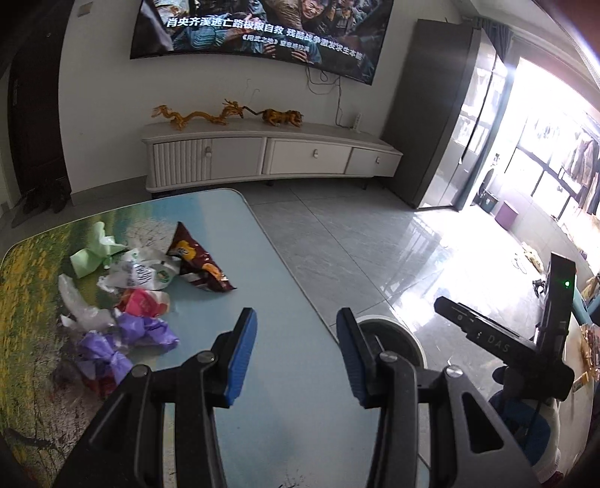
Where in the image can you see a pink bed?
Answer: Not in this picture.
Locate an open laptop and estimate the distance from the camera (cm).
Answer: Not in frame.
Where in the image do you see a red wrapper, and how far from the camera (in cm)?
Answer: column 140, row 302, 20.1 cm
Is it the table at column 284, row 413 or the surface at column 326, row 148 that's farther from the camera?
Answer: The surface at column 326, row 148.
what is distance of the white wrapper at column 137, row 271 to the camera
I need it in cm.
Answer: 20.4 cm.
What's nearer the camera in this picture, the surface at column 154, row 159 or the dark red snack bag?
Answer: The dark red snack bag.
